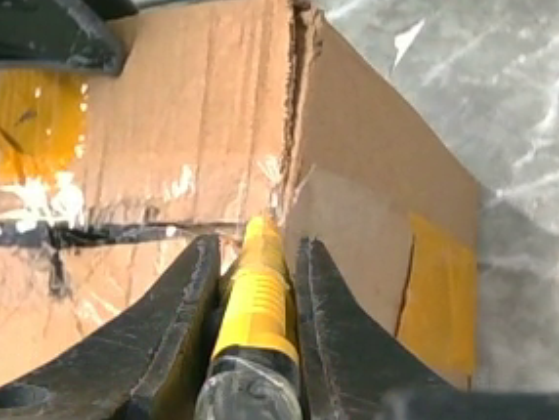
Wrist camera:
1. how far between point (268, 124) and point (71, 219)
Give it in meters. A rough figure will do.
0.08
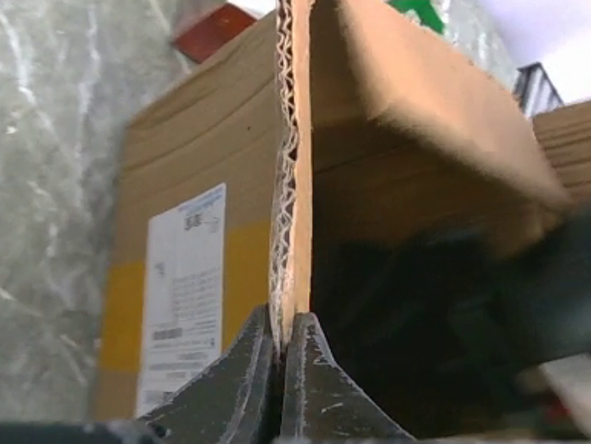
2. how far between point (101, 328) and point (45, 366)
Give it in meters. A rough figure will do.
0.04
